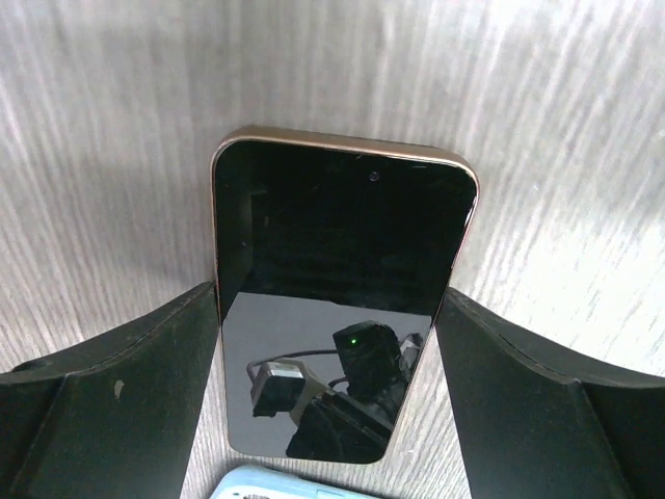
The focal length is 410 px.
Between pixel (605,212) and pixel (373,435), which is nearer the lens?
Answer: pixel (605,212)
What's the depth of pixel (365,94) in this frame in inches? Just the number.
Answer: 4.4
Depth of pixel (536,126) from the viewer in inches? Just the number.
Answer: 4.6
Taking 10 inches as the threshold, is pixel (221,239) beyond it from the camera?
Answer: No
